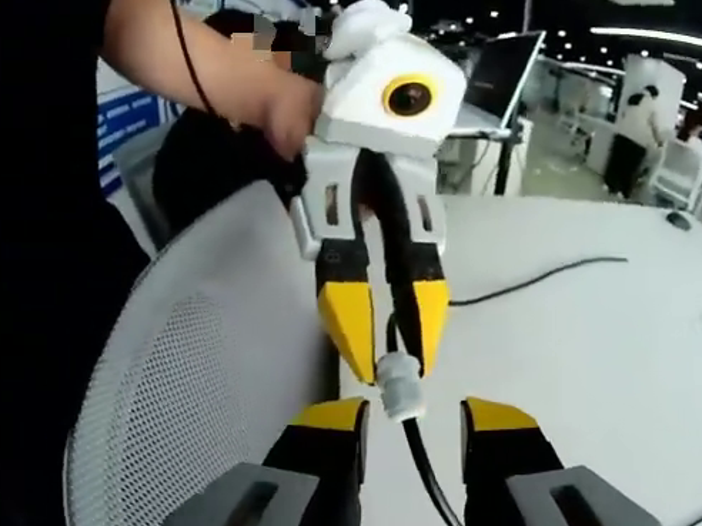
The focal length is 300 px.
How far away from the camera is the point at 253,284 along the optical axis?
275 mm

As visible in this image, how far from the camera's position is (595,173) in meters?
2.878

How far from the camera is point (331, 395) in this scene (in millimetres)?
290

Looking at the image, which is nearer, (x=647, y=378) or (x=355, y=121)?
(x=355, y=121)

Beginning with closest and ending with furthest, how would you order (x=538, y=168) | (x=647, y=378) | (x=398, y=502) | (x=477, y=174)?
1. (x=398, y=502)
2. (x=647, y=378)
3. (x=477, y=174)
4. (x=538, y=168)

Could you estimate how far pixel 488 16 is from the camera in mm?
3077

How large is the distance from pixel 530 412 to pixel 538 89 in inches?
219.49

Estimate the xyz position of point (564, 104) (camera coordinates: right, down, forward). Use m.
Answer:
(3.408, -2.658, 3.547)

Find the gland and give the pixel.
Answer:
[398, 389]

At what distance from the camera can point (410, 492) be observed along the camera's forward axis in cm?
18.6

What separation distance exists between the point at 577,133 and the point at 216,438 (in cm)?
501.2

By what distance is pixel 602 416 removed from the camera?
0.635ft

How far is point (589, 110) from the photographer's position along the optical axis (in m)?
3.186

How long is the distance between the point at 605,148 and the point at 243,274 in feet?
13.914

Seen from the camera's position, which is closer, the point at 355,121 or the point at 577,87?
the point at 355,121

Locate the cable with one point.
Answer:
[425,471]

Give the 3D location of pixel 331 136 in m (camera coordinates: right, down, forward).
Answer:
(-0.012, -0.069, 0.154)

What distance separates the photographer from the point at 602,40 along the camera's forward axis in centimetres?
255.3

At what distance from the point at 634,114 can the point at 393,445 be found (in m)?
3.956
